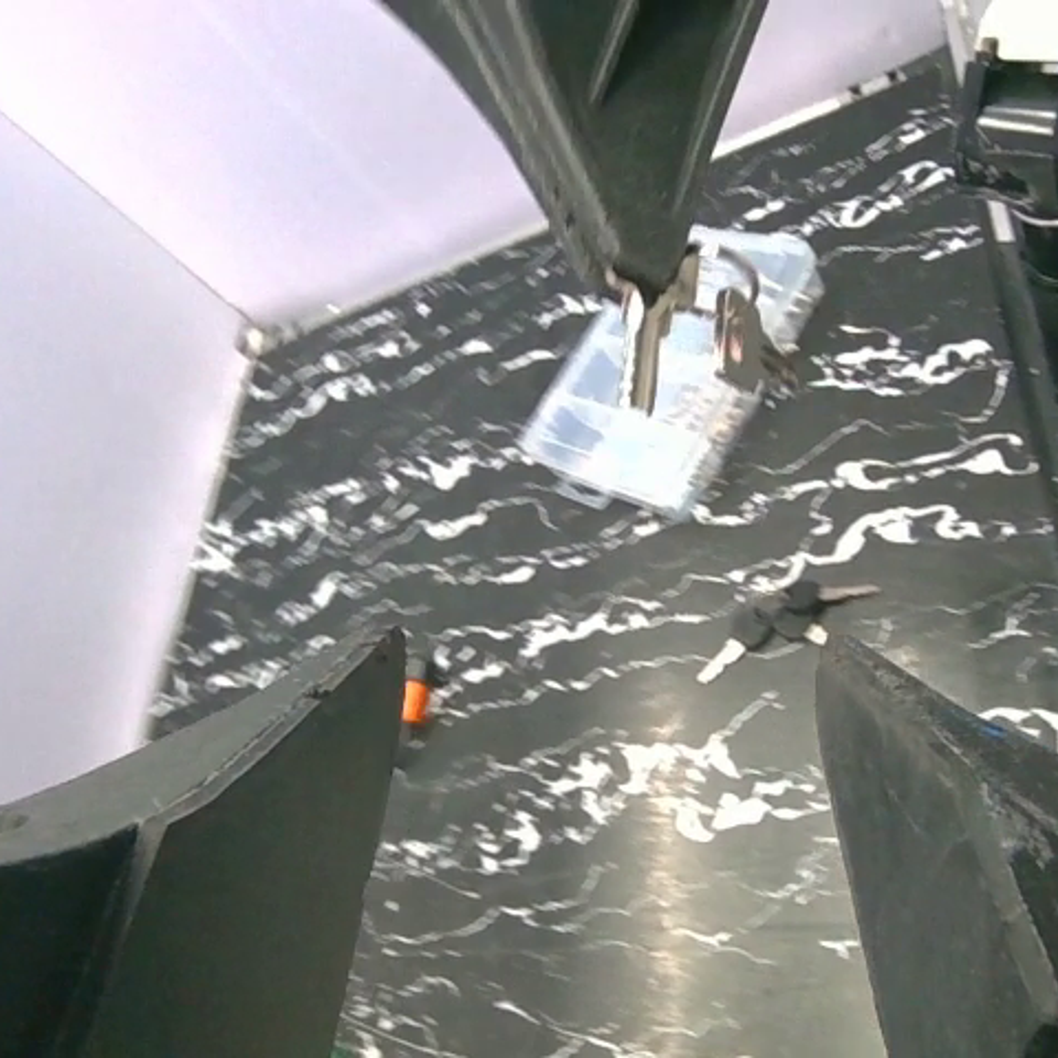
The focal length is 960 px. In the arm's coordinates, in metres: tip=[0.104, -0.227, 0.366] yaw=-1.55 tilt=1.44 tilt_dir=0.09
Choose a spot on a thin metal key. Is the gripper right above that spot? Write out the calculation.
Thin metal key: at (750, 627)
Spot straight below the gripper: (969, 948)
Offset right in the picture ~ -0.091 m
Offset up in the picture ~ 0.180 m
Picture right, in the arm's axes = (cos(yaw), sin(yaw)) = (cos(-1.55), sin(-1.55)) = (0.021, -1.000)
Picture up, in the arm's axes = (-sin(yaw), cos(yaw)) = (1.000, 0.021)
Move = offset right * picture right + offset up * picture up = -0.091 * (0.021, -1.000) + 0.180 * (1.000, 0.021) = (0.178, 0.095) m
Target = tip + move = (0.104, -0.227) + (0.178, 0.095) = (0.282, -0.132) m
Distance to move = sqrt(0.178**2 + 0.095**2) = 0.202 m
Lined up (within 0.02 m)? 0.202 >= 0.02, so no
